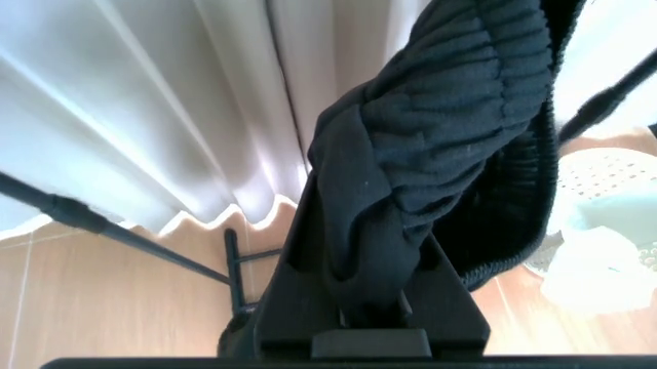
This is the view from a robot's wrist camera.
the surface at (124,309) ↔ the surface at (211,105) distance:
0.95 m
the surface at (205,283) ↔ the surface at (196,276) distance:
0.05 m
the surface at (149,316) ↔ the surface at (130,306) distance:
0.08 m
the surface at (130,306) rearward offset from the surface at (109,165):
0.37 m
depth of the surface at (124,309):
1.23 m
